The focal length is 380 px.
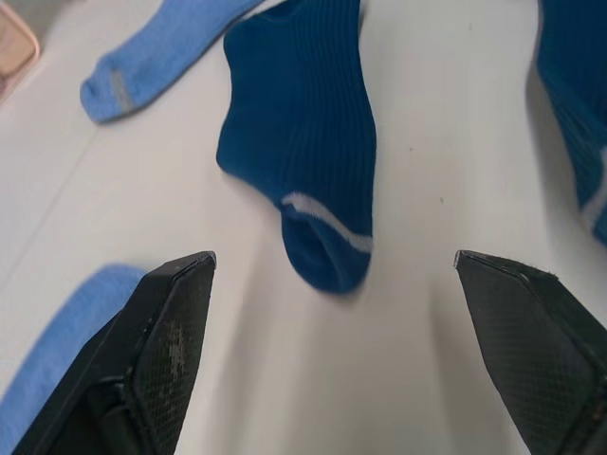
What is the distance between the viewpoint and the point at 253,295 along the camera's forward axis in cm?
15.0

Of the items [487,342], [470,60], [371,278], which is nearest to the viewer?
[487,342]

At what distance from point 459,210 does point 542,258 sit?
1.26 inches

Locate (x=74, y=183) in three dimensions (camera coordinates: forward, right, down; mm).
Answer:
(228, -142, -27)

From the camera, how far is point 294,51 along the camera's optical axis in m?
0.20

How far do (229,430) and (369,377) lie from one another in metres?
0.05

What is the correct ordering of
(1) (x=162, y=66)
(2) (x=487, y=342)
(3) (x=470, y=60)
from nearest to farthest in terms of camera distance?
(2) (x=487, y=342)
(3) (x=470, y=60)
(1) (x=162, y=66)

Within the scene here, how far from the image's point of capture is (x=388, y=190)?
0.15 m

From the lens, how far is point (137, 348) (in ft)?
0.20

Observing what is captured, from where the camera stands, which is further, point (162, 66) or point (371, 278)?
point (162, 66)

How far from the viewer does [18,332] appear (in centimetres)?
18.4

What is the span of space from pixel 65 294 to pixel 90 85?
0.497 feet

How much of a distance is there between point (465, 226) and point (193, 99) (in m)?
0.17

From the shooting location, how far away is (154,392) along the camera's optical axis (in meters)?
0.06

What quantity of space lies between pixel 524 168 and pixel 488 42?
0.07m

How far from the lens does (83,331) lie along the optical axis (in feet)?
0.53

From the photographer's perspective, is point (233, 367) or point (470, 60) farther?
point (470, 60)

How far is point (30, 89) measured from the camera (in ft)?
1.02

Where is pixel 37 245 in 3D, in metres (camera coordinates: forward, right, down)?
(0.213, -0.154, 0.010)

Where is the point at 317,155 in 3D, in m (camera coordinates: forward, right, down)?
(0.149, 0.005, -0.028)

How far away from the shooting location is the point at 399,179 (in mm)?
154

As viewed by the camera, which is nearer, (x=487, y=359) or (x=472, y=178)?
(x=487, y=359)
